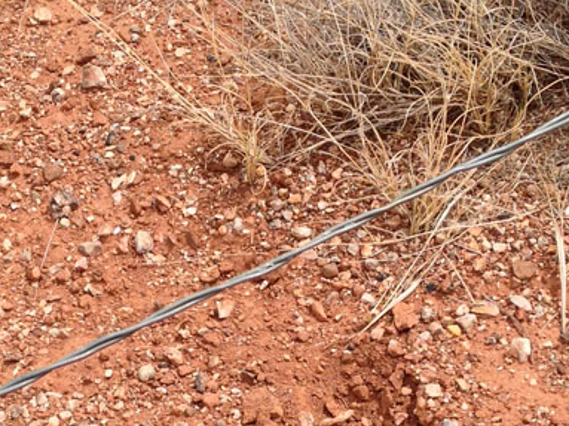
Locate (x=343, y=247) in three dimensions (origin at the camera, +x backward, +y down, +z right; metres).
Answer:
(-2.76, 0.09, 0.15)

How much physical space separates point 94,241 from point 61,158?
307 millimetres

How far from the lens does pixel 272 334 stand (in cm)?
261

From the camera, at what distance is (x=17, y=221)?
2861mm

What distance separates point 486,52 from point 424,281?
0.69 meters

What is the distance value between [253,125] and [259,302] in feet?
1.61

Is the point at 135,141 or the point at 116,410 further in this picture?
the point at 135,141

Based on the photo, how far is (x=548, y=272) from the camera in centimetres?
269

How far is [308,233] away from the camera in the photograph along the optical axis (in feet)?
9.16

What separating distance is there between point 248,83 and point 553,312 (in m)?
1.05

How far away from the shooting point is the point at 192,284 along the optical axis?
2.72m

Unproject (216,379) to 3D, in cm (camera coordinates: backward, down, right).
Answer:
(-255, 39, -16)

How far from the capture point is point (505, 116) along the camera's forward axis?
116 inches

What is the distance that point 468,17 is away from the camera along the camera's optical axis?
9.62ft

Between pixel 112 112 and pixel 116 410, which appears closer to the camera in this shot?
pixel 116 410

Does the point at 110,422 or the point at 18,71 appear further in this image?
the point at 18,71

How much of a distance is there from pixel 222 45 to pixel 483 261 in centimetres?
97

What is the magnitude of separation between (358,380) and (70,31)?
4.70 feet

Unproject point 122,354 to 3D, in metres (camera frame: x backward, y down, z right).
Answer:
(-2.61, 0.34, -0.39)

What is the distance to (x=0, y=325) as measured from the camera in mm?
2672

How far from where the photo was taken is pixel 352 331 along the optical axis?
2597mm
